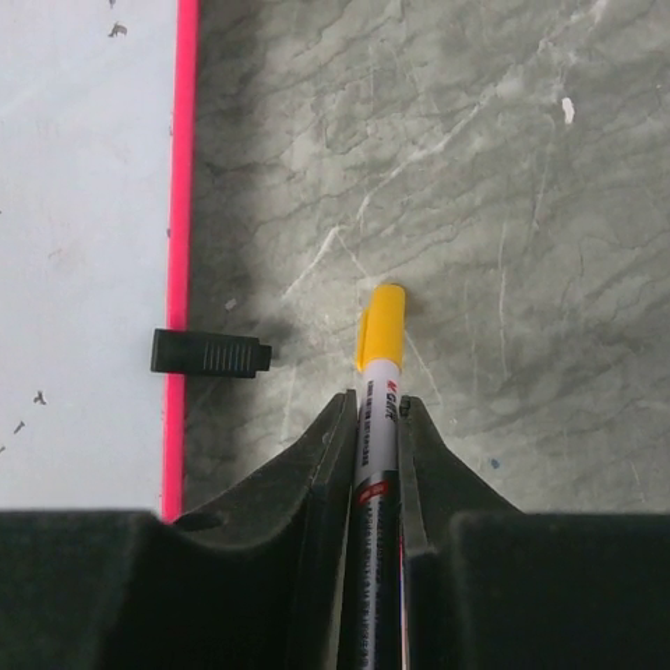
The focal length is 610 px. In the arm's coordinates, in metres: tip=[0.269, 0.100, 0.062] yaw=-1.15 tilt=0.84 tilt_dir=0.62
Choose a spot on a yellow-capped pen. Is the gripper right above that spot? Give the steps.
Yellow-capped pen: at (380, 328)
Spot straight below the gripper: (421, 379)
Error right in the picture ≈ -0.006 m
Error up in the picture ≈ 0.018 m
Picture right, in the arm's axes = (cos(yaw), sin(yaw)) = (cos(-1.15), sin(-1.15)) = (0.408, -0.913)
Picture up, in the arm's axes = (-sin(yaw), cos(yaw)) = (0.913, 0.408)
Move = error right × picture right + error up × picture up = -0.006 × (0.408, -0.913) + 0.018 × (0.913, 0.408) = (0.014, 0.013) m
New position = tip + move = (0.269, 0.100) + (0.014, 0.013) = (0.283, 0.113) m
Distance to move = √(0.014² + 0.013²) = 0.019 m
Lined up (within 0.02 m)? 0.019 < 0.02, so yes
